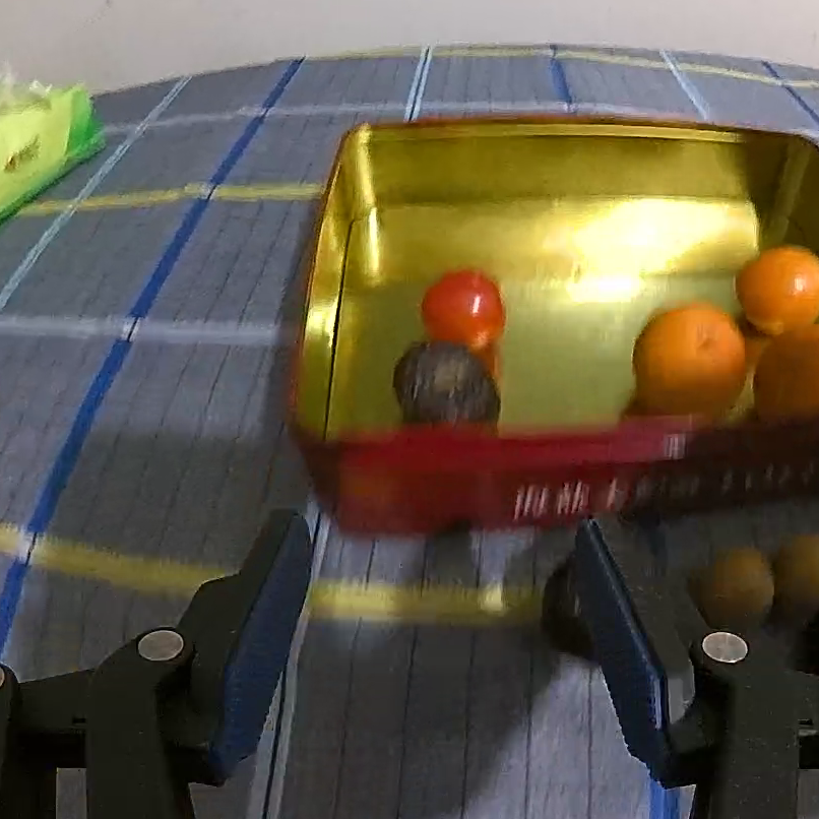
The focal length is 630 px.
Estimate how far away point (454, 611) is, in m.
0.167
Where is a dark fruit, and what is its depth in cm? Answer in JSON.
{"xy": [444, 386], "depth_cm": 19.6}
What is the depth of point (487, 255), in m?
0.275
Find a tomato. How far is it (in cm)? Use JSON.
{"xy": [461, 309], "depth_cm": 21.9}
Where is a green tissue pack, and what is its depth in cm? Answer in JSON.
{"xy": [9, 143], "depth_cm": 31.4}
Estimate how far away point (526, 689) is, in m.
0.151
